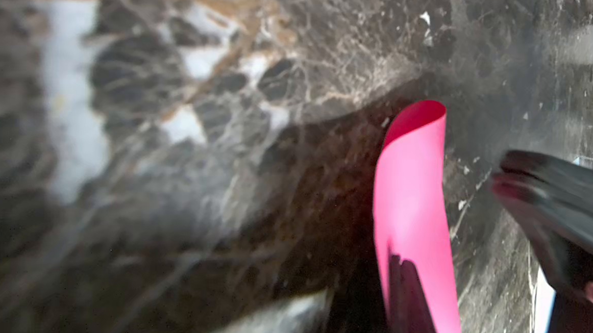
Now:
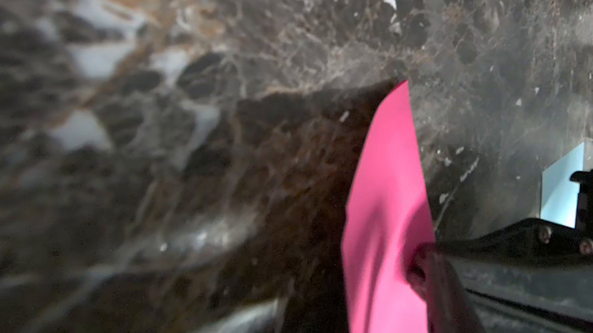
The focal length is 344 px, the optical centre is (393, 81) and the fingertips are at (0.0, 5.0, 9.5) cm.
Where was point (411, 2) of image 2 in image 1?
[441, 18]
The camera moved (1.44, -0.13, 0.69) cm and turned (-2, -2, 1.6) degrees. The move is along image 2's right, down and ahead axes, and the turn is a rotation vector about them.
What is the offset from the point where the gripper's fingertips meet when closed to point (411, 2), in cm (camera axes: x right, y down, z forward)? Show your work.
In image 1: (441, 18)
Lens distortion: small
Corrected for the turn = (441, 18) rotated by (2, 2, -1.6) degrees = (452, 4)
Shift in x = 452 − 411 = 41 px
Pixels from centre = 452 − 393 = 59 px
Depth = (focal length × move right − pixels from centre × move ahead) / shift = (344 × 1.44 − 59 × 0.69) / 41 = (495.36 − 40.71) / 41 = 454.65 / 41 = 11.1 cm
Right of the camera ≈ 0.6 cm
Down from the camera ≈ -2.4 cm
Offset = (right, down, depth) − fingertips = (0.6, -2.4, 11.1) − (0.0, 5.0, 9.5) = (0.6, -7.4, 1.6) cm
Between the fingers? no
